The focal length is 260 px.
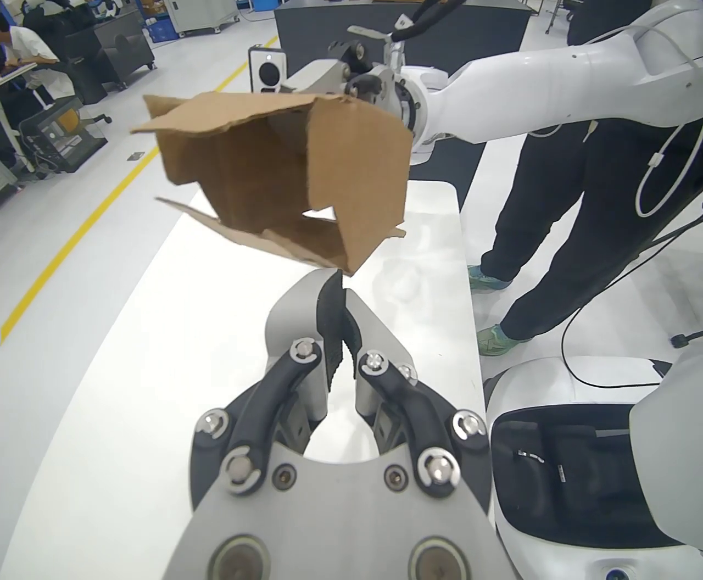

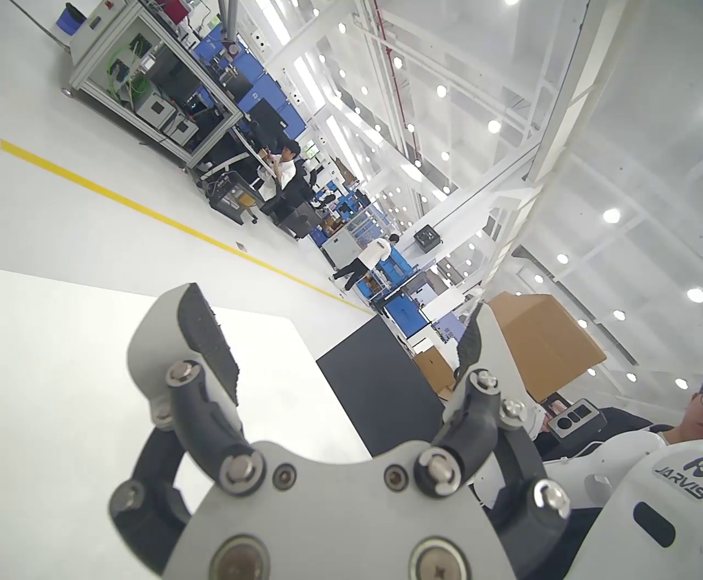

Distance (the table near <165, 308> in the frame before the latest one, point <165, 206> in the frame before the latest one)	155.6 cm
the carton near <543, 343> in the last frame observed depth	25.8 cm
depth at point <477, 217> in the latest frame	522.3 cm
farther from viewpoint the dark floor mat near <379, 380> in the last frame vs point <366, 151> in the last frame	Point <366, 151> in the last frame
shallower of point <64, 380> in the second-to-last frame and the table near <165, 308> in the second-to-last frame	The table near <165, 308> in the second-to-last frame
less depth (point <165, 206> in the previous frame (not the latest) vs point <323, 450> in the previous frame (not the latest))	Point <323, 450> in the previous frame (not the latest)
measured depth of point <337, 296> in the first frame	11.8 cm
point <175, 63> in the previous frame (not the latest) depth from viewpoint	330.6 cm
